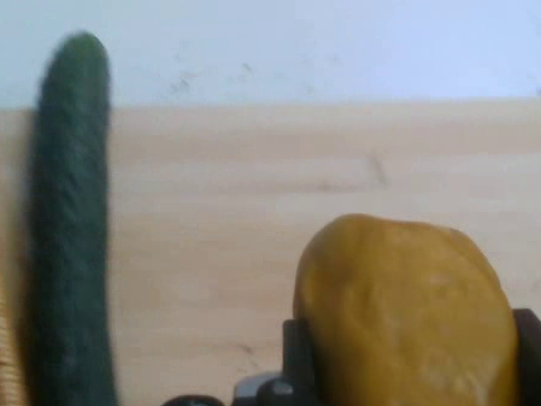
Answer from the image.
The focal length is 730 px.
depth at the yellow-orange potato @ column 410, row 335 (metres) ... 0.149
d(the spot at column 407, row 247, the yellow-orange potato @ column 410, row 335) (metres) ... 0.025
depth order the spot at column 165, row 271 vs the spot at column 371, row 146 - farther ... spot at column 371, row 146
viewer distance to the spot at column 466, row 122 (metres) ... 0.432
the spot at column 527, row 54 distance from viewpoint (metres) ... 0.482
true distance the spot at column 371, row 146 to the spot at column 165, row 271 (metres) ... 0.141
farther item, the spot at column 407, row 247 vs the spot at column 305, row 140 ... spot at column 305, row 140
